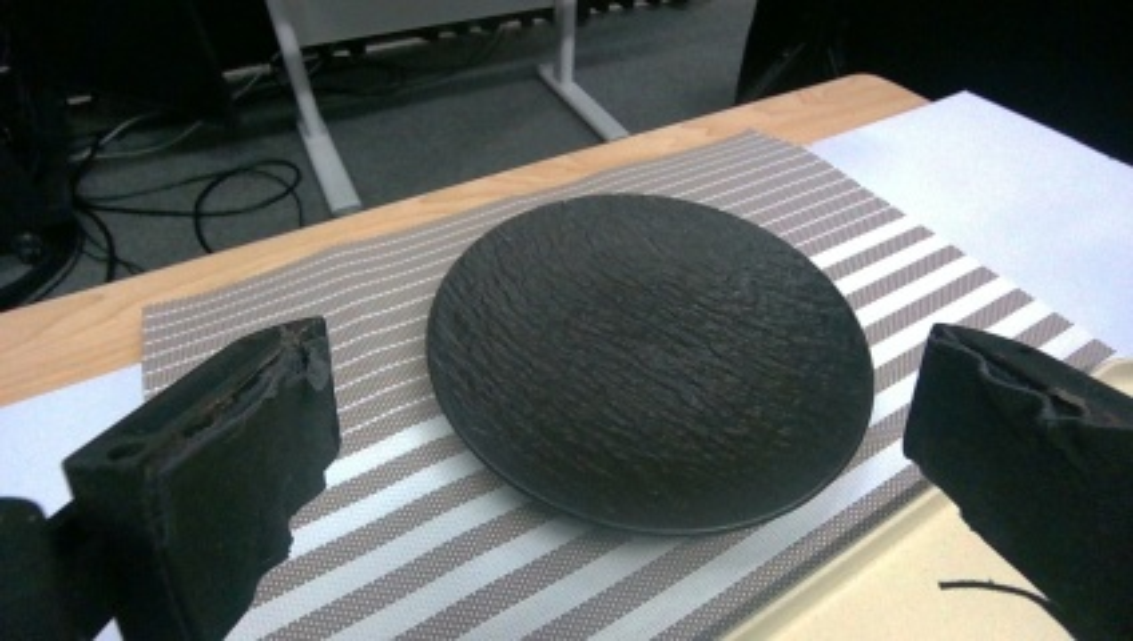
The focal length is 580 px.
> Before I pick it up, is the round black textured plate wider than 93 millimetres? Reply YES or NO.
YES
> How far would I have to move to get from the round black textured plate at (650, 369) to the striped placemat at (431, 559) in a straight line? Answer in millimetres.
approx. 128 millimetres
